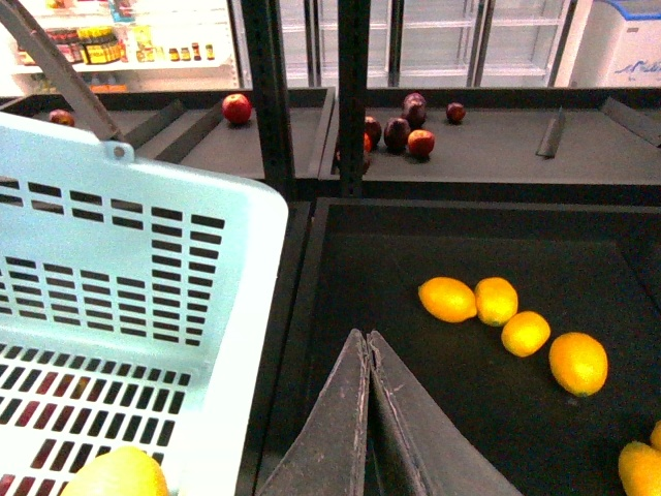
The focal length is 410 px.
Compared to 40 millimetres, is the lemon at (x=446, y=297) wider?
Yes.
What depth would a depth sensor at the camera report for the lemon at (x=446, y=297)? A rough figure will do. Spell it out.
Six hundred thirty-five millimetres.
